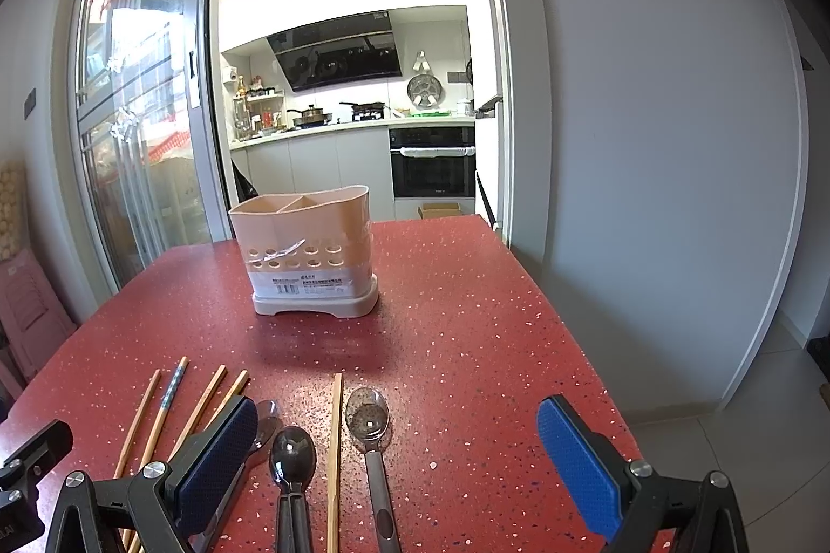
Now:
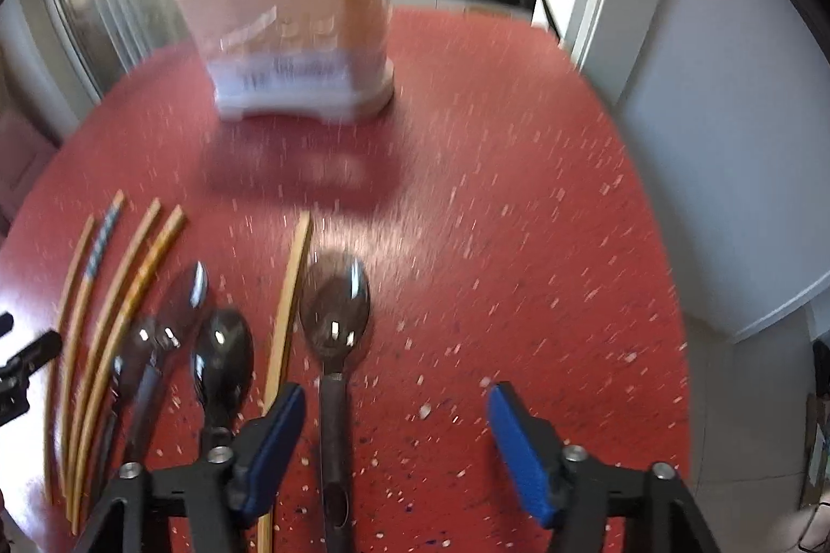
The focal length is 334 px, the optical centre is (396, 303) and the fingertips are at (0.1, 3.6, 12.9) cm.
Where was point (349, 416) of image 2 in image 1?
[385, 474]
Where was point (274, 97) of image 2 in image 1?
[301, 300]
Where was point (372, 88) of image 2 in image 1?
[367, 293]
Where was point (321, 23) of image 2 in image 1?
[333, 249]
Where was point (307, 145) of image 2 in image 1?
[328, 332]
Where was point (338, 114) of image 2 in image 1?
[346, 311]
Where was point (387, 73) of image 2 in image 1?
[374, 280]
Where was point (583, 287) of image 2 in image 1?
[521, 383]
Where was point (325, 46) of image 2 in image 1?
[336, 265]
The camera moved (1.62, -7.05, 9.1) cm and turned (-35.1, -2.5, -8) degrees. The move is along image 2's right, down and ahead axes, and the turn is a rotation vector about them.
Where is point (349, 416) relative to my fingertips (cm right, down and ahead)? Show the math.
In image 1: (385, 474)
Lens distortion: too large to triangulate
Estimated depth ~ 13.5 cm
Right of the camera ~ -2.0 cm
Down from the camera ~ 4.8 cm
Offset = (right, down, depth) - fingertips = (-2.0, 4.8, 13.5) - (0.1, 3.6, 12.9) = (-2.1, 1.2, 0.6) cm
Would closing now pinch that exact spot? maybe
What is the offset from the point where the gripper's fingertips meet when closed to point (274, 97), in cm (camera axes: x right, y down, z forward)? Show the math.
In image 1: (301, 300)
Lens distortion: too large to triangulate
Estimated depth ~ 20.4 cm
Right of the camera ~ -9.2 cm
Down from the camera ~ -15.6 cm
Offset = (right, down, depth) - fingertips = (-9.2, -15.6, 20.4) - (0.1, 3.6, 12.9) = (-9.3, -19.2, 7.5) cm
Would closing now pinch that exact spot? no
